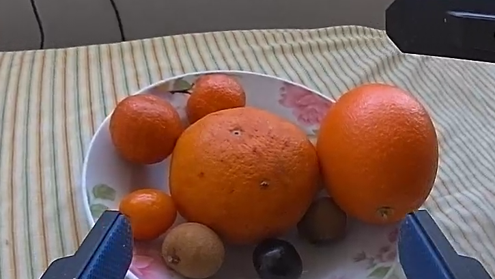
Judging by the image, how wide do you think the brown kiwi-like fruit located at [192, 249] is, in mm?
Just about 26 millimetres.
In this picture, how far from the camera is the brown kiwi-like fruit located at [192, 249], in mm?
Roughly 167 millimetres from the viewpoint.
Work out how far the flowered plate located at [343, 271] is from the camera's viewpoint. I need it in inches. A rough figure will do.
The flowered plate located at [343, 271] sits about 8 inches away.
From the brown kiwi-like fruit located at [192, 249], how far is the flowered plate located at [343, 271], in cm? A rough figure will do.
roughly 8 centimetres
